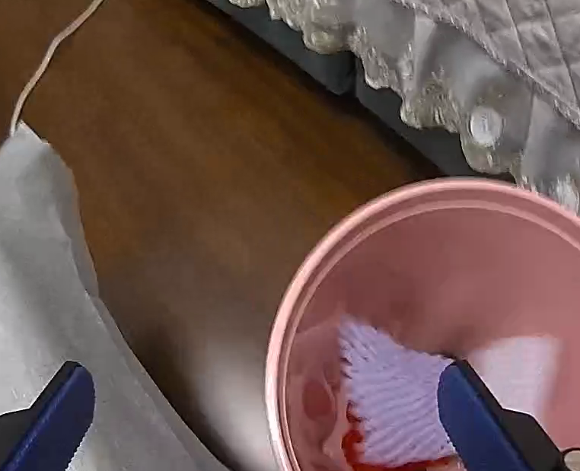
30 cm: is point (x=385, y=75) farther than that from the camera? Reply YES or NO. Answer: YES
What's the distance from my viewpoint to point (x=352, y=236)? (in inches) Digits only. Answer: 10.8
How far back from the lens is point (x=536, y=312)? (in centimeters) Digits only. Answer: 33.3
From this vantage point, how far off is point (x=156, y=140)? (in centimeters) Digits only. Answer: 68.9
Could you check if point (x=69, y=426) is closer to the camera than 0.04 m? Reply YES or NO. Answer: NO
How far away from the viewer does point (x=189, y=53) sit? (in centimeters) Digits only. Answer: 79.4
